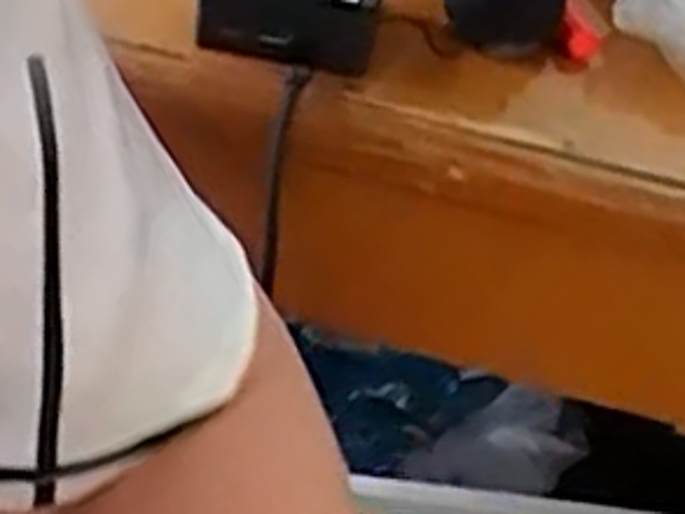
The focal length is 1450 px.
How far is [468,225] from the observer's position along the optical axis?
58.7 cm

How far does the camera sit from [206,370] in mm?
340

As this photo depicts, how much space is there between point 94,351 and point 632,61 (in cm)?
38.0

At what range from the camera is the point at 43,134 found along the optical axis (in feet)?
0.943

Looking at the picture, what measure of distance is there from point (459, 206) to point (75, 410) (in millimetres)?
290

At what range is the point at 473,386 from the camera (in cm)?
91.7

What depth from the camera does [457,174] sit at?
0.570 meters

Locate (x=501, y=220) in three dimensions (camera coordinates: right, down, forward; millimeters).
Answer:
(62, -14, 581)

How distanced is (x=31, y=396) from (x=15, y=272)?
3.5 centimetres

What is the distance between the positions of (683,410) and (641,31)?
6.35 inches

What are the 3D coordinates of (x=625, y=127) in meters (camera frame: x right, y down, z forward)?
(0.113, -0.052, 0.606)

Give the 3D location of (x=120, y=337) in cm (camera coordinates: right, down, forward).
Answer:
(-4.9, 1.8, 31.8)

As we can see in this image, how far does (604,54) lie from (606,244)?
10.6 cm

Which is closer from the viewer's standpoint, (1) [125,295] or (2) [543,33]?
(1) [125,295]

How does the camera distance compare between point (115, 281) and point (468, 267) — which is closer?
point (115, 281)

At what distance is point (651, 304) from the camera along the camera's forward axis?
23.02 inches

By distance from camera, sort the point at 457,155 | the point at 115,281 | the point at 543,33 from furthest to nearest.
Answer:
the point at 543,33 > the point at 457,155 > the point at 115,281

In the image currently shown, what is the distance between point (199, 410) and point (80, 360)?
4.3cm

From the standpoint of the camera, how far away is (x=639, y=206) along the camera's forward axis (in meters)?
0.559

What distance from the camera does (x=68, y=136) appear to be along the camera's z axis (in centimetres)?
29.2

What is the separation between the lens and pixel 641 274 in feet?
1.887

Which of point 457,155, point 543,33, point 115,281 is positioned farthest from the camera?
point 543,33
